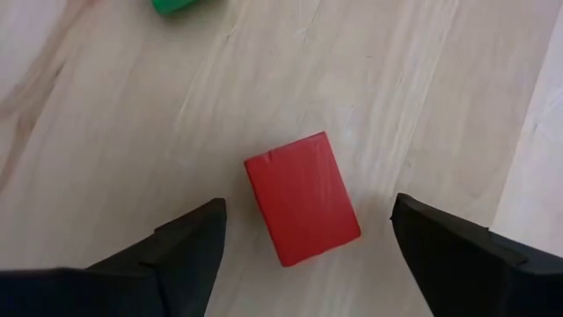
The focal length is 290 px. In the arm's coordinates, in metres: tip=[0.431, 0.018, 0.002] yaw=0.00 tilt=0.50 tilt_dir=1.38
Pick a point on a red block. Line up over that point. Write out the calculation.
Red block: at (302, 197)
Spot straight below the gripper: (311, 209)
Offset right in the picture ~ -0.006 m
Offset up in the picture ~ 0.004 m
Picture right, in the arm's axes = (cos(yaw), sin(yaw)) = (cos(0.00), sin(0.00)) = (1.000, 0.000)
Picture up, in the arm's axes = (-sin(yaw), cos(yaw)) = (0.000, 1.000)
Move = offset right * picture right + offset up * picture up = -0.006 * (1.000, 0.000) + 0.004 * (0.000, 1.000) = (-0.006, 0.004) m
Goal = tip + move = (0.431, 0.018) + (-0.006, 0.004) = (0.425, 0.022) m
Distance to move = sqrt((-0.006)**2 + 0.004**2) = 0.007 m
Lined up to begin with (within 0.02 m)? 0.007 < 0.02, so yes
